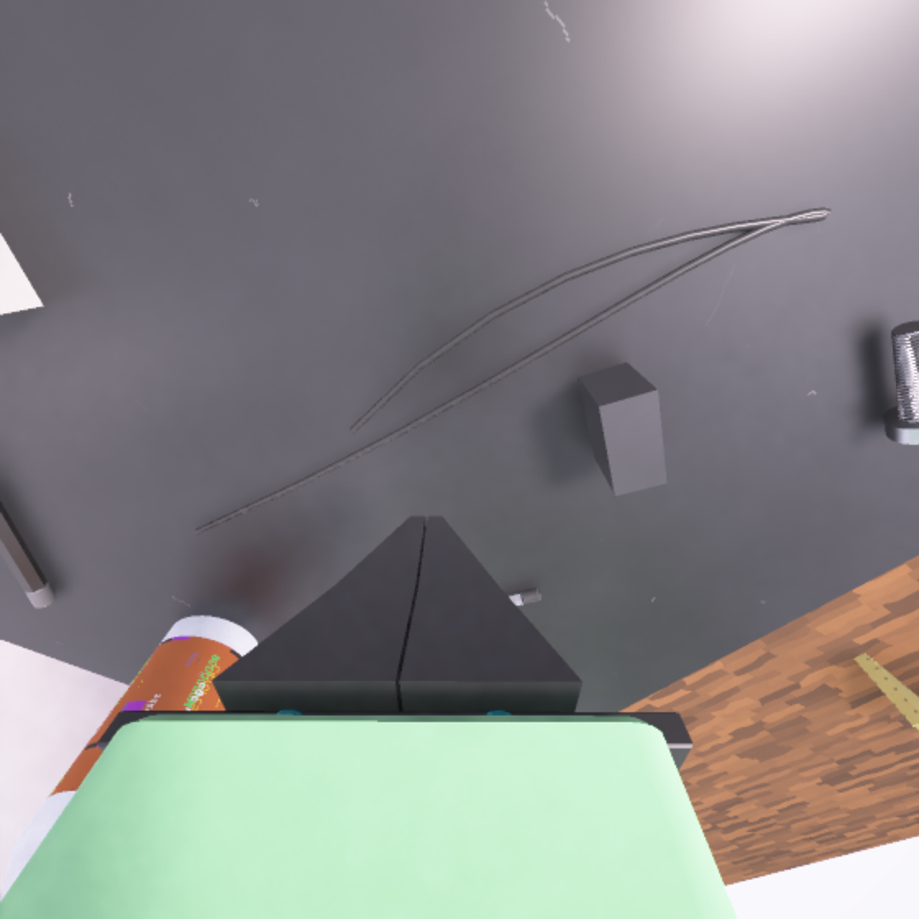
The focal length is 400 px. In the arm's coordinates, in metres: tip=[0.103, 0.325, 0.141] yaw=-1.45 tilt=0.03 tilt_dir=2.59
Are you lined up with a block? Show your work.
Block: pixel (624, 427)
Going straight down, the gripper lands at: (439, 432)
Offset right in the image ≈ 0.073 m
Offset up in the image ≈ 0.021 m
Image right, in the arm's axes = (cos(yaw), sin(yaw)) = (cos(-1.45), sin(-1.45)) = (0.121, -0.993)
Image up, in the arm's axes = (-sin(yaw), cos(yaw)) = (0.993, 0.121)
Move = offset right × image right + offset up × image up = 0.073 × (0.121, -0.993) + 0.021 × (0.993, 0.121) = (0.030, -0.070) m
Goal = tip + move = (0.103, 0.325) + (0.030, -0.070) = (0.133, 0.255) m
Length of the move = √(0.030² + (-0.070)²) = 0.076 m
Lined up (within 0.02 m)? 0.076 ≥ 0.02, so no
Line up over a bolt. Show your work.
Bolt: pixel (908, 386)
Going straight down, the gripper lands at: (439, 432)
Offset right in the image ≈ 0.194 m
Offset up in the image ≈ 0.032 m
Image right, in the arm's axes = (cos(yaw), sin(yaw)) = (cos(-1.45), sin(-1.45)) = (0.121, -0.993)
Image up, in the arm's axes = (-sin(yaw), cos(yaw)) = (0.993, 0.121)
Move = offset right × image right + offset up × image up = 0.194 × (0.121, -0.993) + 0.032 × (0.993, 0.121) = (0.055, -0.189) m
Goal = tip + move = (0.103, 0.325) + (0.055, -0.189) = (0.158, 0.136) m
Length of the move = √(0.055² + (-0.189)²) = 0.197 m
Lined up already (within 0.02 m)? 0.197 ≥ 0.02, so no
